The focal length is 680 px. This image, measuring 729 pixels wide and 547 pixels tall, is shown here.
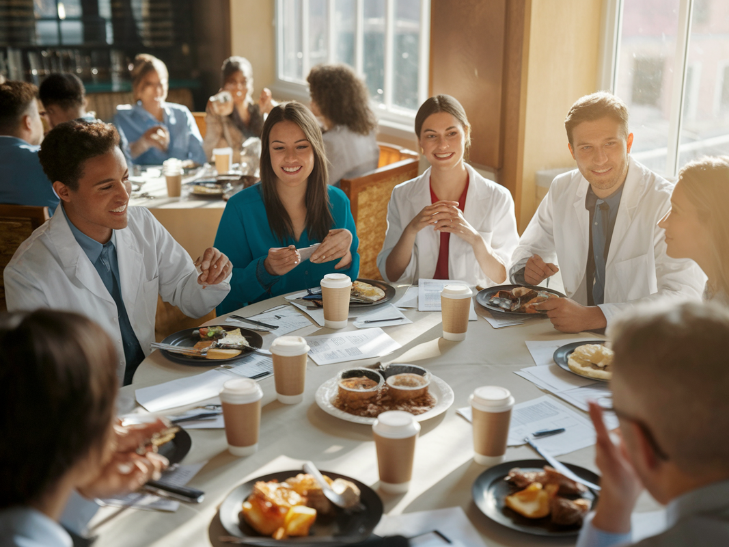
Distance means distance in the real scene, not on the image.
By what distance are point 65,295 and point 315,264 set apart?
0.96 m

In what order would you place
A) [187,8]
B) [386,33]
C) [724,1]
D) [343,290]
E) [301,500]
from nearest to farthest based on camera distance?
1. [301,500]
2. [343,290]
3. [724,1]
4. [386,33]
5. [187,8]

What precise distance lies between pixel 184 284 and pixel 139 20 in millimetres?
5968

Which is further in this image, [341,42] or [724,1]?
[341,42]

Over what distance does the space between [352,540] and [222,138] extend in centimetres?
447

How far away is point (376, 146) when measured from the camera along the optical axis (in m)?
4.31

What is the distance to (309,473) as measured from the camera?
4.04ft

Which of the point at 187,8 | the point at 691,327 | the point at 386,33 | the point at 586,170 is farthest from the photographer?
the point at 187,8

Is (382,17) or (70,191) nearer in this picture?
(70,191)

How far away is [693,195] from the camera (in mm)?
1703

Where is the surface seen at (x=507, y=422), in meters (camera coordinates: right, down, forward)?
(0.28, 0.29, 1.31)

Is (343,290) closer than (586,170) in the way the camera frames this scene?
Yes

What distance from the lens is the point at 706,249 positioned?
1710mm

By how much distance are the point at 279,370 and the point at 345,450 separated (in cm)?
28

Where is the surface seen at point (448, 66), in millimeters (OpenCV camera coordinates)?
(524, -1288, 4218)

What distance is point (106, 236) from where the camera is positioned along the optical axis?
2.22 meters

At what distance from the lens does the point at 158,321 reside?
2.63 m

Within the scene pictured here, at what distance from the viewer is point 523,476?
4.02 ft

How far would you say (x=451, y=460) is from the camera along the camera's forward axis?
1.36 meters

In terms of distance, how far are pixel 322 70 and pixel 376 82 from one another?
1.87 m

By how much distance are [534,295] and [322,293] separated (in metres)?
0.72

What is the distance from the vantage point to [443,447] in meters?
1.41

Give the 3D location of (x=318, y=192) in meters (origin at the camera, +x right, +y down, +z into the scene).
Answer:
(-0.18, -0.32, 2.71)
